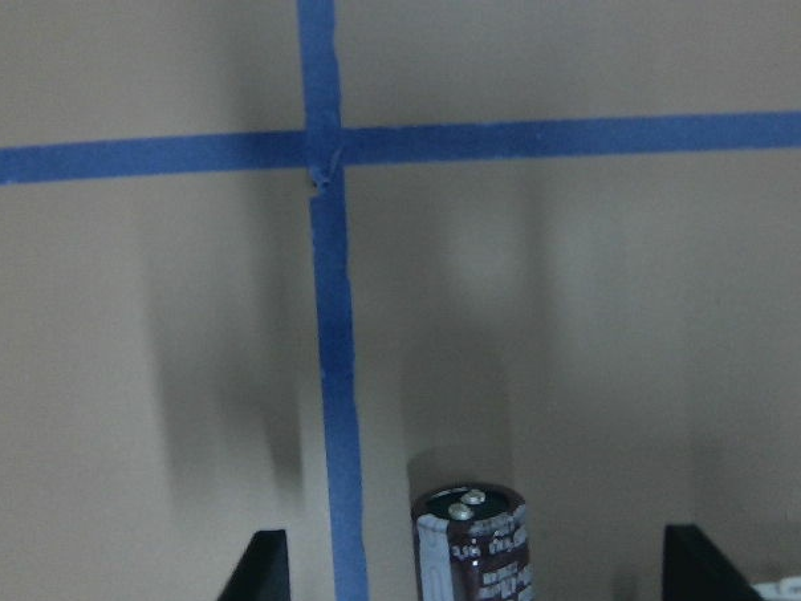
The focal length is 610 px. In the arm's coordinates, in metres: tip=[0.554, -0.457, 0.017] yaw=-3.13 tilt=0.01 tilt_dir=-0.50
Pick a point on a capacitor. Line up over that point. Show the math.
Capacitor: at (472, 564)
Spot straight below the gripper: (470, 540)
Error right in the image ≈ 0.000 m
Error up in the image ≈ 0.000 m
Image right, in the arm's axes = (cos(yaw), sin(yaw)) = (cos(-3.13), sin(-3.13)) = (-1.000, -0.012)
Image up, in the arm's axes = (-sin(yaw), cos(yaw)) = (0.012, -1.000)
Move = error right × image right + error up × image up = 0.000 × (-1.000, -0.012) + 0.000 × (0.012, -1.000) = (0.000, 0.000) m
Goal = tip + move = (0.554, -0.457) + (0.000, 0.000) = (0.554, -0.457) m
Length of the move = √(0.000² + 0.000²) = 0.000 m
Lined up before the move (within 0.02 m)? 0.000 < 0.02, so yes
